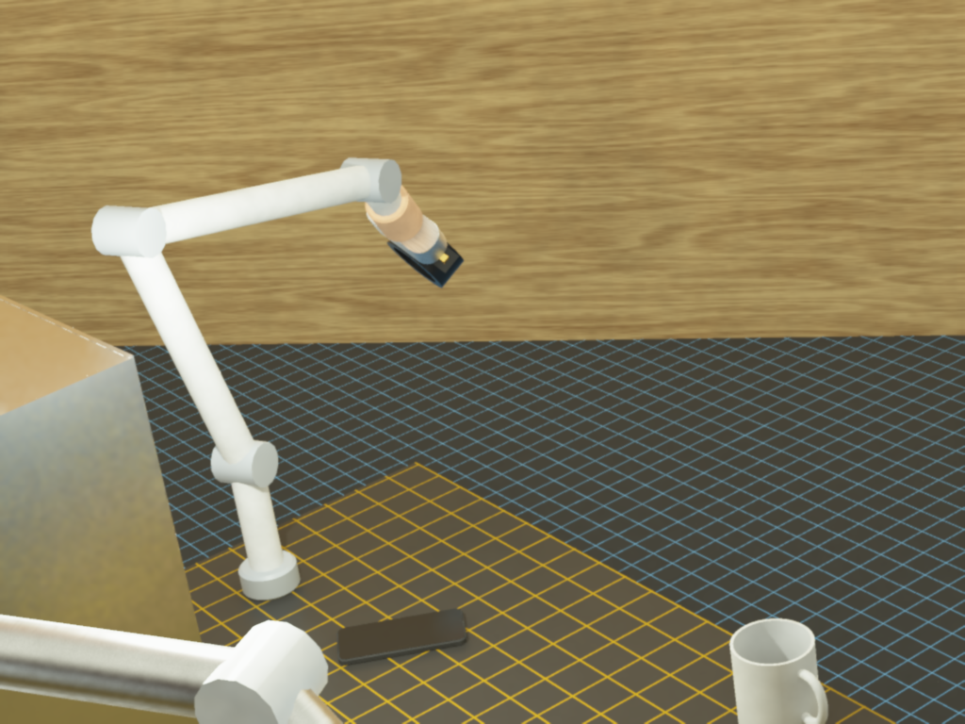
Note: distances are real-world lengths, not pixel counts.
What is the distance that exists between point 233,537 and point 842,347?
55.81 inches

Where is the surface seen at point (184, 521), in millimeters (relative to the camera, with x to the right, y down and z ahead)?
(-619, 332, 4218)

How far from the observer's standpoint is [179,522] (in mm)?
4217

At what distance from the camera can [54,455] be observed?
2060mm

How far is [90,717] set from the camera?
2.167 m

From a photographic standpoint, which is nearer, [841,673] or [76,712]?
[76,712]

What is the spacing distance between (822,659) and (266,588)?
1260 millimetres

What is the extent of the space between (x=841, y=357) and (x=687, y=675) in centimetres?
230.8

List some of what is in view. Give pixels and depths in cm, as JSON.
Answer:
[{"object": "mug", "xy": [776, 674], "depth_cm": 209.1}]

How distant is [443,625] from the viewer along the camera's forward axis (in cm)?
241.3

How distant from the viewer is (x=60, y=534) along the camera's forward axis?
2088 mm

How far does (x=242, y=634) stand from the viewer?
2475mm

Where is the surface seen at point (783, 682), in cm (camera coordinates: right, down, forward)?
(31.0, 33.0, 209.5)

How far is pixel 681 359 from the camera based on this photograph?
15.022 feet

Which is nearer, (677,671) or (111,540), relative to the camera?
(111,540)

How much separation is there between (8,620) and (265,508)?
76.9 centimetres

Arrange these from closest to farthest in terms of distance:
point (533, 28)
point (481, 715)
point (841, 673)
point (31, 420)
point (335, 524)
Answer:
point (31, 420) → point (481, 715) → point (335, 524) → point (841, 673) → point (533, 28)

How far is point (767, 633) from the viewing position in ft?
7.117
